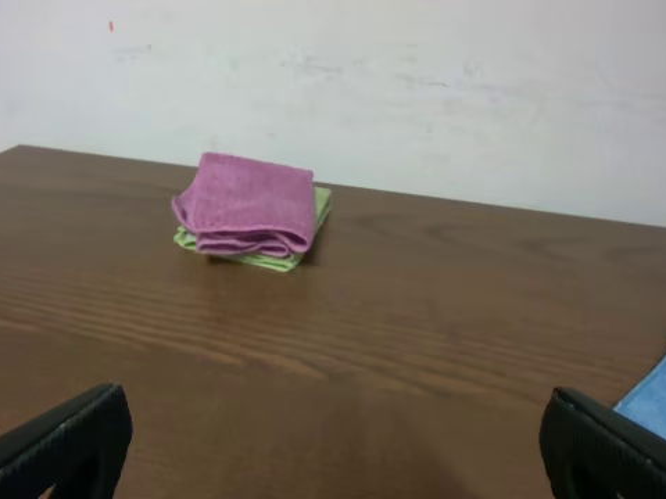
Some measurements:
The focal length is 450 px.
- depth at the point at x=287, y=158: 659 millimetres
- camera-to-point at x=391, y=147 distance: 625 millimetres
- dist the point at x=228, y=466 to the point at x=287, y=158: 475 millimetres
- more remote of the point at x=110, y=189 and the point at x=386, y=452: the point at x=110, y=189
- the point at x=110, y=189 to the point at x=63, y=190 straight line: 54 millimetres
